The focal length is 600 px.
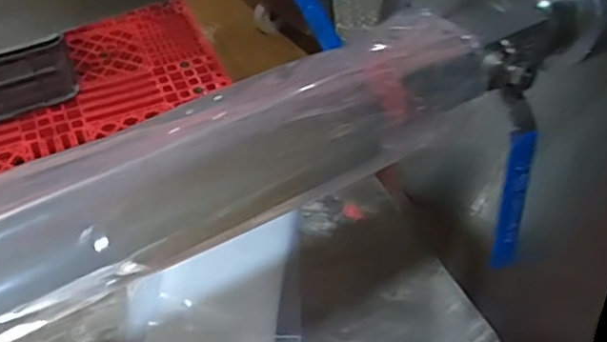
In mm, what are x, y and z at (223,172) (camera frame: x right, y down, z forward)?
(-53, 1, 389)

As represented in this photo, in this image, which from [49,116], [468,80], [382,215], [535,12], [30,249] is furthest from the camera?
[49,116]

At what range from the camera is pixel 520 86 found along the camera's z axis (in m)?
0.486

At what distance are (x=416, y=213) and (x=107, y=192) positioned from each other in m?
0.749

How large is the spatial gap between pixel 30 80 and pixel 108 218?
5.234 feet

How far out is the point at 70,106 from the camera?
6.058ft

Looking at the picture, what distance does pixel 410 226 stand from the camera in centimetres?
105.1

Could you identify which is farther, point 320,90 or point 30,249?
point 320,90

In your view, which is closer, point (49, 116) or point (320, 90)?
point (320, 90)

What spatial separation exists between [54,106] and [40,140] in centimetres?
14.2

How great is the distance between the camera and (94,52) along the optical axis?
6.561ft

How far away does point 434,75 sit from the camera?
0.473 metres

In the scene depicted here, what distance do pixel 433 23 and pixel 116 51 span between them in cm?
173.4

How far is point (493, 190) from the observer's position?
0.909 m

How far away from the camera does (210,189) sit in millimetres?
386

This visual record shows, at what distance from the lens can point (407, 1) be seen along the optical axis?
66.8 cm

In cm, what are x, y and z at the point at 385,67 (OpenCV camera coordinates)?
(6.0, -7.7, 44.0)

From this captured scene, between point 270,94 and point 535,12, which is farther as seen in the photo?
point 535,12

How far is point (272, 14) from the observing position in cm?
223.9

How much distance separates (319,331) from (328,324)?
1.7 centimetres

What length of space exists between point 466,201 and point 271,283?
36.8cm

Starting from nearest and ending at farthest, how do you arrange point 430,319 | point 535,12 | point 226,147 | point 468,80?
1. point 226,147
2. point 468,80
3. point 535,12
4. point 430,319

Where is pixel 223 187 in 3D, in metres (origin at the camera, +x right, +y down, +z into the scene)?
(-0.053, 0.011, 0.390)
